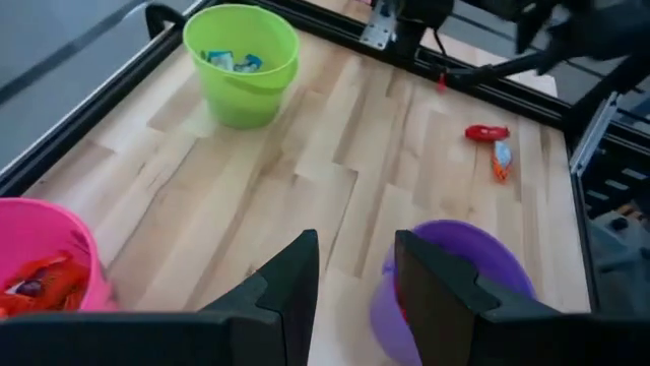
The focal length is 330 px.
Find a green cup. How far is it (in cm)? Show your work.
Location: (242, 29)
Endpoints: (200, 80), (298, 43)
Size in the image = sqrt((298 - 200)^2 + (80 - 43)^2) = 105 px
True size ≈ 13.9 cm
Depth = focal length * true size / size in the image = 330 * 13.9 / 105 = 43.7 cm
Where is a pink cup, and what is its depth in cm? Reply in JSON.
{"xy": [44, 230], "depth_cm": 28.0}
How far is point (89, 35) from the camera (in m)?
1.682
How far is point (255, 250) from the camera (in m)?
0.396
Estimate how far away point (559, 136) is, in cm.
63.7
